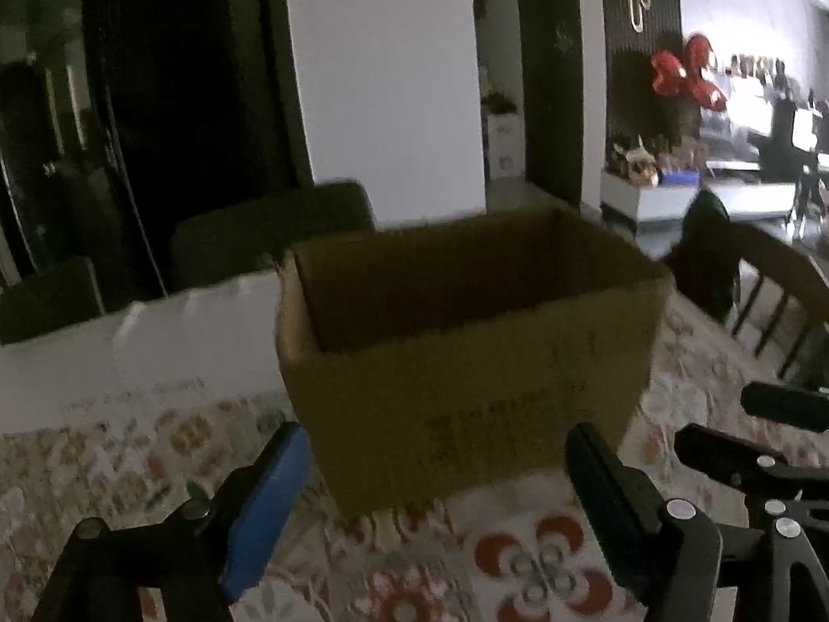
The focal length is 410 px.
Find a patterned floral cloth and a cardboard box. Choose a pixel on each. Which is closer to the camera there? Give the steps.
Patterned floral cloth: at (469, 581), depth ≈ 22.2 cm
Cardboard box: at (443, 355), depth ≈ 19.8 cm
Depths: 19.8 < 22.2
Closer to the camera: cardboard box
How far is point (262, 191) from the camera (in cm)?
135.3
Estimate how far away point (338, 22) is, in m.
0.993
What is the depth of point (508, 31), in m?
2.906
